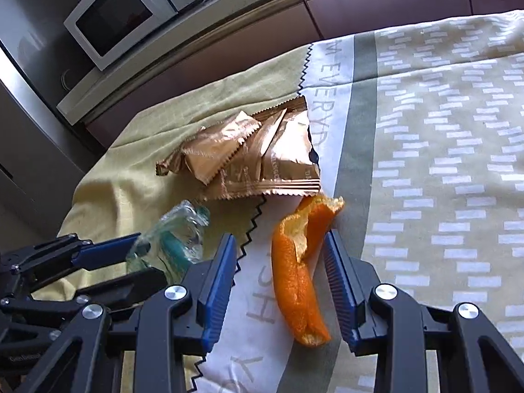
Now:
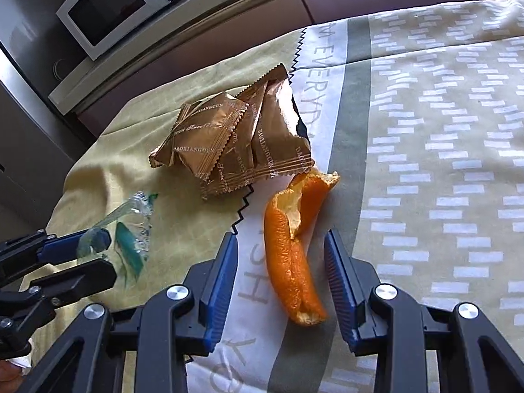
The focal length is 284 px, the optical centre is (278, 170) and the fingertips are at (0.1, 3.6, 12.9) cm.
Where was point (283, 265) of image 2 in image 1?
[290, 289]
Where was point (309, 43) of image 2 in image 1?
[316, 60]
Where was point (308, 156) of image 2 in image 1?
[316, 181]
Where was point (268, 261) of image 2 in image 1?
[275, 284]
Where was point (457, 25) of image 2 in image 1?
[462, 41]
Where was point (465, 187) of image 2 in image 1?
[467, 212]
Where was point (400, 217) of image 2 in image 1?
[403, 242]
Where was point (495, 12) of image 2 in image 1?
[501, 27]
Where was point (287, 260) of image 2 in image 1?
[293, 285]
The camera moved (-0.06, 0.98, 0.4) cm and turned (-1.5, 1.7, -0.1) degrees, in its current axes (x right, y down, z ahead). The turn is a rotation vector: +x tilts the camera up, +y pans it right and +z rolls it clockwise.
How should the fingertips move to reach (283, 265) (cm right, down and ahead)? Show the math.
In image 1: (290, 289)
Lens distortion: too large to triangulate
Depth ≈ 11.7 cm
Right of the camera = (x - centre x) * depth / focal length = (283 - 278) * 11.7 / 284 = 0.2 cm
Down from the camera = (y - centre y) * depth / focal length = (265 - 170) * 11.7 / 284 = 3.9 cm
From the fingertips = (right, down, depth) - fingertips = (0.2, 3.9, 11.7) - (0.1, 3.6, 12.9) = (0.1, 0.3, -1.2) cm
Between the fingers? yes
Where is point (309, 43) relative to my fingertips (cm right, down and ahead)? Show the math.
In image 1: (316, 60)
Lens distortion: small
With the camera's turn undone = (316, 60) rotated by (1.5, -1.7, 0.1) degrees = (308, 52)
Shift in y = 52 - 43 = 9 px, too small to triangulate
Depth ≈ 26.1 cm
Right of the camera ≈ 3.1 cm
Down from the camera ≈ -12.7 cm
From the fingertips = (right, down, depth) - fingertips = (3.1, -12.7, 26.1) - (0.1, 3.6, 12.9) = (3.0, -16.3, 13.2) cm
Between the fingers? no
